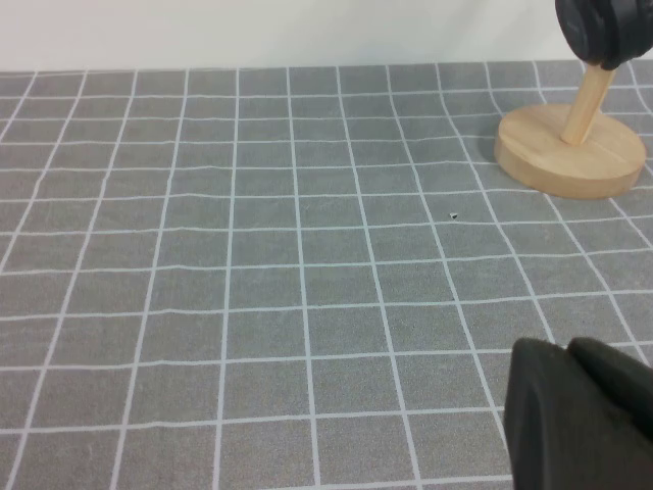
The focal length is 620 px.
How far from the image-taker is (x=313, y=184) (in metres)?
0.497

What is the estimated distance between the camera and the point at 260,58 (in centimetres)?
61.8

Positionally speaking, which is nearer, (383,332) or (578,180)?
(383,332)

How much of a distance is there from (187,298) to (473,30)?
1.335 ft

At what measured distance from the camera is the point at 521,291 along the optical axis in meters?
0.408

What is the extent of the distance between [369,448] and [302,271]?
0.455 ft

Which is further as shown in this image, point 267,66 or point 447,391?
point 267,66

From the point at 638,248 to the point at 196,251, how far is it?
0.312m

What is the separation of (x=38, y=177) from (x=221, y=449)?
11.77 inches

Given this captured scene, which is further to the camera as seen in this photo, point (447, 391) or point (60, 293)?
point (60, 293)

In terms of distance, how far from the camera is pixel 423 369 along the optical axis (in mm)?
359

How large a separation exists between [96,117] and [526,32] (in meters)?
0.424

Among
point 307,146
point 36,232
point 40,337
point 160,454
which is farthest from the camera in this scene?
point 307,146

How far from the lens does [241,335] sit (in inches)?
14.78

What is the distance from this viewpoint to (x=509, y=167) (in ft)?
1.667

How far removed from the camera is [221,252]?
0.433 m

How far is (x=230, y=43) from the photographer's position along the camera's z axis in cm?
60.6

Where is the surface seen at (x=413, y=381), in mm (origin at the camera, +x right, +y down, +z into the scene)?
(53, 73, 352)

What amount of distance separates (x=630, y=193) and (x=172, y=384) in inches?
14.95

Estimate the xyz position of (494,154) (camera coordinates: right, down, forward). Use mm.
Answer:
(149, -84, 531)

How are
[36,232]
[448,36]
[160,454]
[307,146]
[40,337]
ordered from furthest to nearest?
[448,36] > [307,146] > [36,232] > [40,337] > [160,454]

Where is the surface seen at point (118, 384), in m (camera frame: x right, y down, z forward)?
(-0.112, 0.073, 0.347)

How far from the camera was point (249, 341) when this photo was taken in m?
0.372
